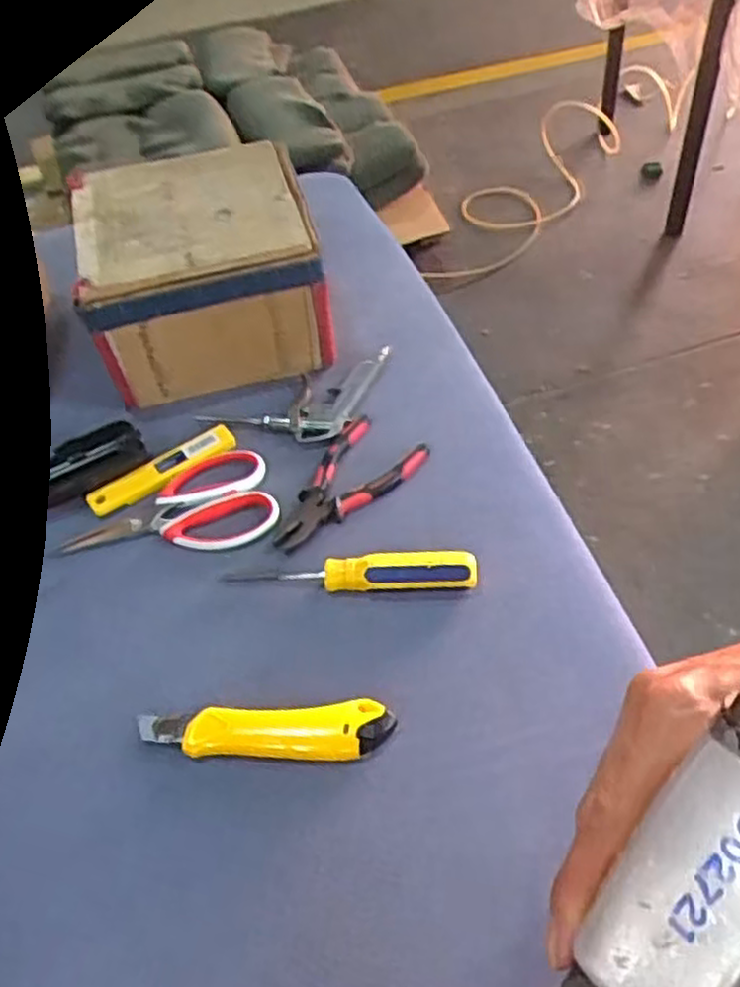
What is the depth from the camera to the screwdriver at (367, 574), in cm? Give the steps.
Edge pixels: (225, 576), (478, 570)
True size across the line of sight ≈ 19.0 cm
Apparent size = √((478 − 225)² + (576 − 570)²) = 253 px
Focal length ≈ 780 px
Distance from the camera = focal length × true size / apparent size = 780 × 19.0 / 253 = 58.6 cm
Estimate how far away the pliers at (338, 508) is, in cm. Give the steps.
Edge pixels: (273, 544), (429, 447)
True size across the line of sight ≈ 15.2 cm
Apparent size = √((429 − 273)² + (544 − 447)²) = 184 px
Distance from the camera = focal length × true size / apparent size = 780 × 15.2 / 184 = 64.4 cm
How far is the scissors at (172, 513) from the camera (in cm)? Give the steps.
Edge pixels: (58, 550), (261, 482)
True size across the line of sight ≈ 17.7 cm
Apparent size = √((261 − 58)² + (550 − 482)²) = 214 px
Distance from the camera = focal length × true size / apparent size = 780 × 17.7 / 214 = 64.5 cm
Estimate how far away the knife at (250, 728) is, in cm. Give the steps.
Edge pixels: (141, 741), (395, 726)
True size across the line of sight ≈ 16.8 cm
Apparent size = √((395 − 141)² + (741 − 726)²) = 254 px
Distance from the camera = focal length × true size / apparent size = 780 × 16.8 / 254 = 51.6 cm
